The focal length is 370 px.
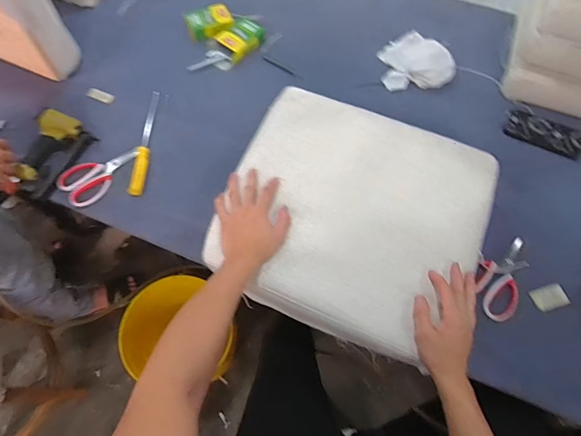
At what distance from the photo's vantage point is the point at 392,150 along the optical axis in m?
0.745

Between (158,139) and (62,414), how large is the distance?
1154 millimetres

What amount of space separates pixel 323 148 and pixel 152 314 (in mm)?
742

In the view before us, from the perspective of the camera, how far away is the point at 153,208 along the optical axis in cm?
75.6

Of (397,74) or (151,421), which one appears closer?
(151,421)

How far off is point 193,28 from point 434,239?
83.8cm

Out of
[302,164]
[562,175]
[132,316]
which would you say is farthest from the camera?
[132,316]

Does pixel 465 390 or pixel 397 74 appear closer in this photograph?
pixel 465 390

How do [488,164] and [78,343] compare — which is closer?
[488,164]

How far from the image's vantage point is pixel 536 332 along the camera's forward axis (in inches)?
27.43

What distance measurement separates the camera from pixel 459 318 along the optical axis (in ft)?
1.955

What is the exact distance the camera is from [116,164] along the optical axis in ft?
2.675

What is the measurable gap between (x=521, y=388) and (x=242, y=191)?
0.600m

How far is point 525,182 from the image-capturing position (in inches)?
34.30

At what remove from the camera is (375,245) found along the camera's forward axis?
2.196 ft

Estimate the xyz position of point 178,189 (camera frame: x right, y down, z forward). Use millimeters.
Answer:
(-238, -60, 766)

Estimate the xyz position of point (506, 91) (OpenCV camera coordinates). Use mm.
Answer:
(572, -337, 999)

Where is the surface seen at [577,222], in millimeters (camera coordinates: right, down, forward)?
(648, 11, 861)

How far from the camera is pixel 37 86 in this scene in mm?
922

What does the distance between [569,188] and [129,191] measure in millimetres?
983

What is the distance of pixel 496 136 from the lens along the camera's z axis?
0.917 meters

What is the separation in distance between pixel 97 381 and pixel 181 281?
0.612 metres

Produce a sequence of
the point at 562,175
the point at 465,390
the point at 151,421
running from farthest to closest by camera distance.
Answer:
the point at 562,175 → the point at 465,390 → the point at 151,421
